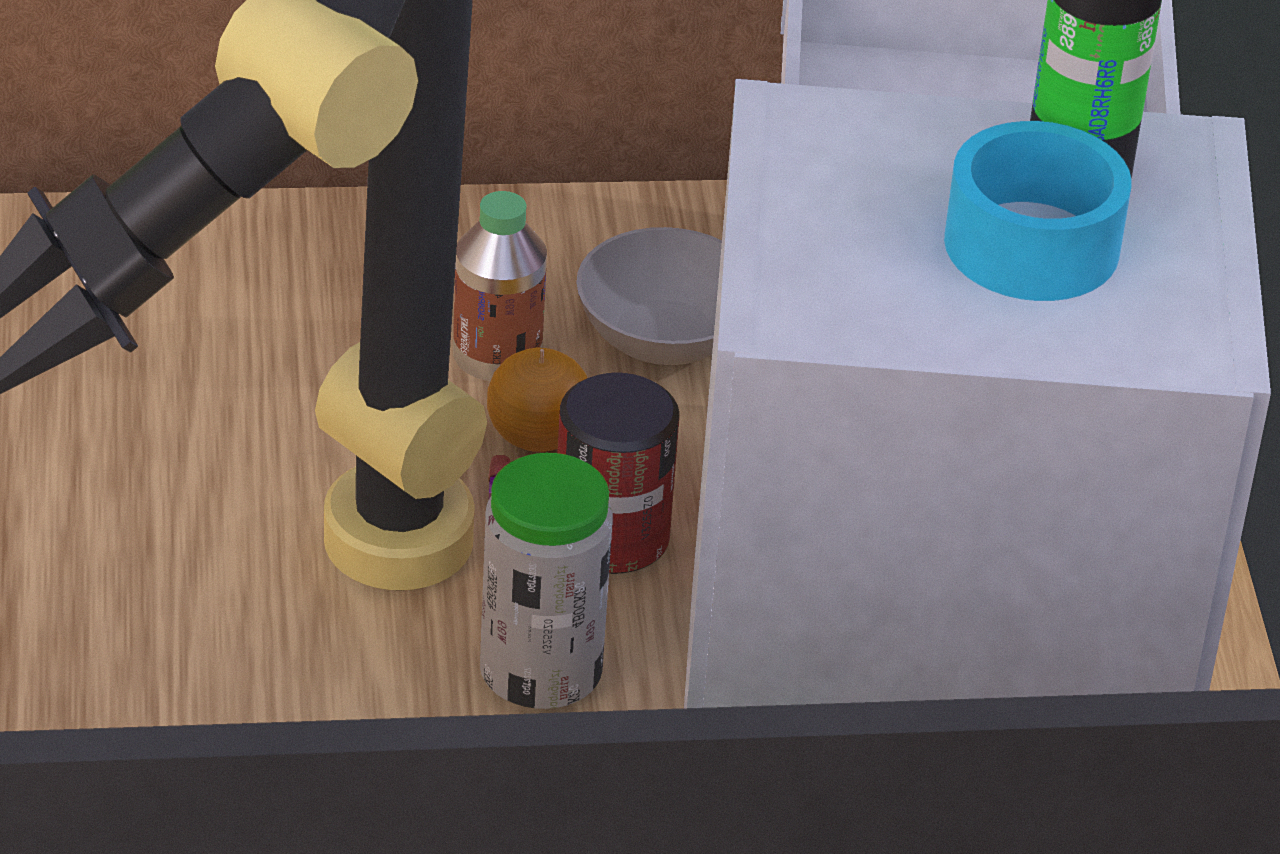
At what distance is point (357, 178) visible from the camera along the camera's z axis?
9.358 ft

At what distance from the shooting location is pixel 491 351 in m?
2.618

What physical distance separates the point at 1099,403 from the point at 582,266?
0.668 metres

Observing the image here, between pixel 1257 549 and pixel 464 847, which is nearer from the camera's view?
pixel 464 847

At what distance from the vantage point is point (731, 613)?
217.1cm

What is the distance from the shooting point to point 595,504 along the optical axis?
2.325 metres

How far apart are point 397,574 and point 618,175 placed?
51.0 centimetres

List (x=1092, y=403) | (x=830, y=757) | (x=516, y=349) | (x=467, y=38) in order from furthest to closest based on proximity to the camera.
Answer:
(x=516, y=349)
(x=467, y=38)
(x=1092, y=403)
(x=830, y=757)

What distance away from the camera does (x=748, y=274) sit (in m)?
2.103

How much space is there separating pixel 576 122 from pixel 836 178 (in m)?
0.690

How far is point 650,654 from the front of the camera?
2448mm

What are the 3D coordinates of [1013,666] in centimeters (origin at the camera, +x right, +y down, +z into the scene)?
(20.5, 13.1, 218.5)

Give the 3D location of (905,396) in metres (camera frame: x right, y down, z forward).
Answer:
(0.138, -0.016, 2.063)

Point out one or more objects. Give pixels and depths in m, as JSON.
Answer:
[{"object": "bowl", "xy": [654, 293], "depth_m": 2.701}, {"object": "jar", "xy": [545, 580], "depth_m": 2.329}]

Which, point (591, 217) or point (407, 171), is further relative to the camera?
point (591, 217)

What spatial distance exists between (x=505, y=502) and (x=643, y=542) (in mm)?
184

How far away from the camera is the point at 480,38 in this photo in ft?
9.128

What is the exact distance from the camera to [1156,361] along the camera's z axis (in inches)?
81.41
